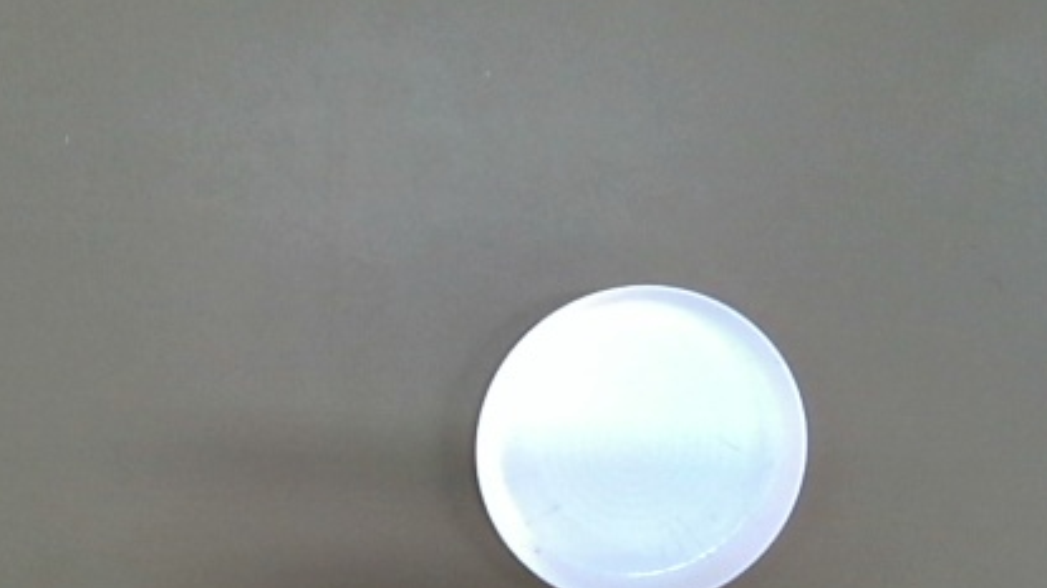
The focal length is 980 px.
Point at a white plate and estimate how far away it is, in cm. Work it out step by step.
Pixel: (639, 440)
Edge pixels: (478, 446), (806, 446)
Span in pixels = 806 - 478 = 328 px
True span ≈ 18.5 cm
Depth = focal length * true span / span in pixels = 980 * 18.5 / 328 = 55.3 cm
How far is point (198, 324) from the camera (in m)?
0.566
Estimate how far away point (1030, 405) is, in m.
0.554
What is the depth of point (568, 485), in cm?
56.7
